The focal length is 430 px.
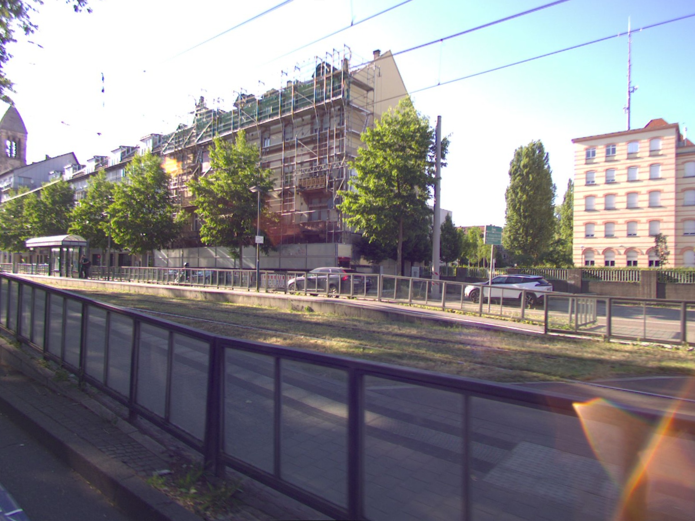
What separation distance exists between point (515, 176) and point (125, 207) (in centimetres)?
6310

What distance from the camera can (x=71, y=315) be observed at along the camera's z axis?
8.73 meters

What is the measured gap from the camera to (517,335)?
32.7 feet

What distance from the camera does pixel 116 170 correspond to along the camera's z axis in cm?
6123

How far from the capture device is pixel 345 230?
35.6m

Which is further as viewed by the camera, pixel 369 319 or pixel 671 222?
pixel 671 222

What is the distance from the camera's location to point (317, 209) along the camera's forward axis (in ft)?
121

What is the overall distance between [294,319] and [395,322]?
274 centimetres

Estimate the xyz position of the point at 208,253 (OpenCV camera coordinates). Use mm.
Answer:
(-13949, -694, 42747)

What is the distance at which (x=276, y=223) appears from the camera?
37.0m

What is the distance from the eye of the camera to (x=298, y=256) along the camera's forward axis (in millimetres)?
34994

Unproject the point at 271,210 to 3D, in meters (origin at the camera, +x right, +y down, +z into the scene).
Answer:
(-7.13, -4.52, 40.12)

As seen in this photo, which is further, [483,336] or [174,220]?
[174,220]

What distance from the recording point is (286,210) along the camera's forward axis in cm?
3905

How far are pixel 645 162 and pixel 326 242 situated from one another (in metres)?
54.3

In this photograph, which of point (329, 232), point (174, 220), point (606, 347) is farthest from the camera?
point (174, 220)

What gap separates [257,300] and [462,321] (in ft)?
25.1

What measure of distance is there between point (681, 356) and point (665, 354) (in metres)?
0.30

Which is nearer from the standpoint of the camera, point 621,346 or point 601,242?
point 621,346

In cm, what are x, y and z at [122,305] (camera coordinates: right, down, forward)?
(-799, 154, 1496)

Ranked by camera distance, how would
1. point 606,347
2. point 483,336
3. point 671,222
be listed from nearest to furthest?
point 606,347 < point 483,336 < point 671,222

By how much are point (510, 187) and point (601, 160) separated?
14.3 m

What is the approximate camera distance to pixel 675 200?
63.2 meters
